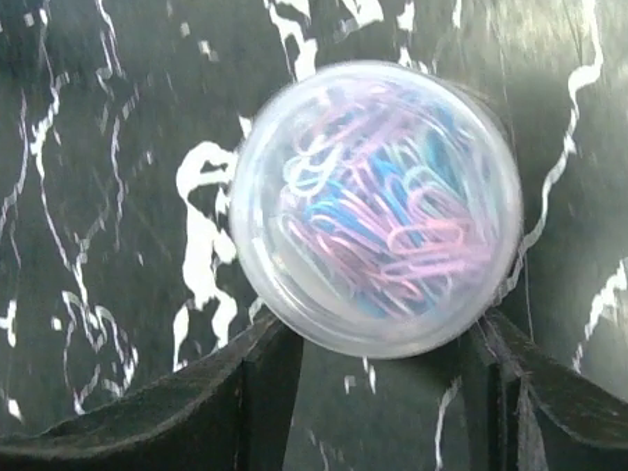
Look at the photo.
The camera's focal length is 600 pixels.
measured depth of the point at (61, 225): 216 mm
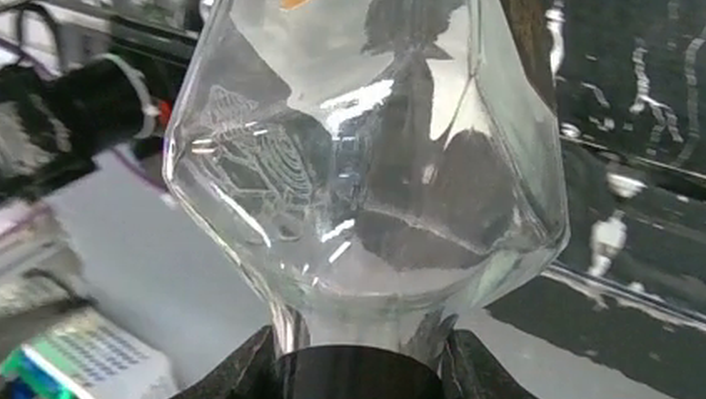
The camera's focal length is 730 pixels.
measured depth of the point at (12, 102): 473 mm
